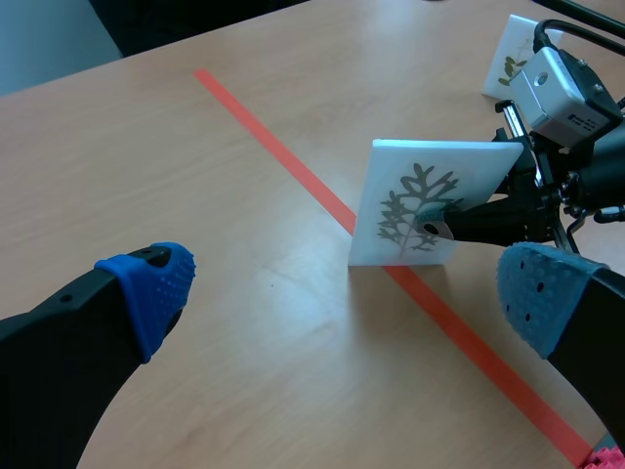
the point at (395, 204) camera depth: 277 mm
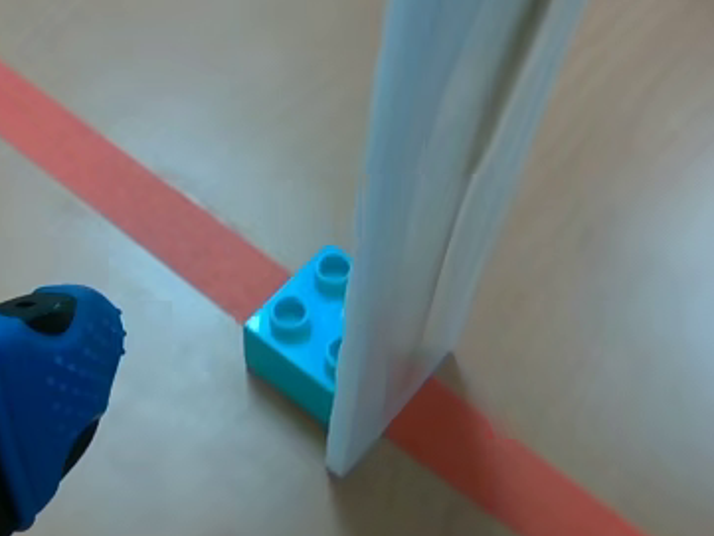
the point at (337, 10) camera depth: 260 mm
